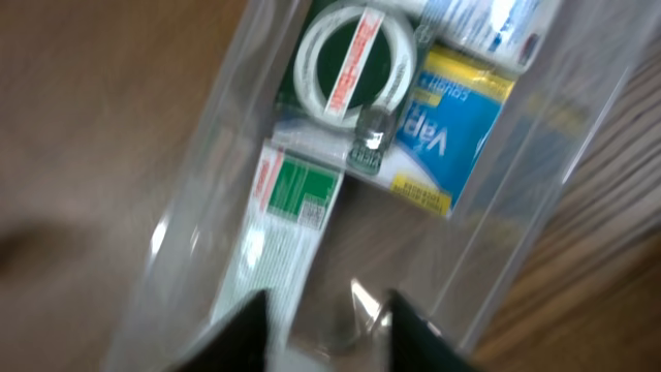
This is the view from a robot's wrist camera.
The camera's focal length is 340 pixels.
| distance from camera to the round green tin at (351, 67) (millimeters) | 164 |
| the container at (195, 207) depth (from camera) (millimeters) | 239 |
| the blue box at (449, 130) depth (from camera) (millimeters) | 171 |
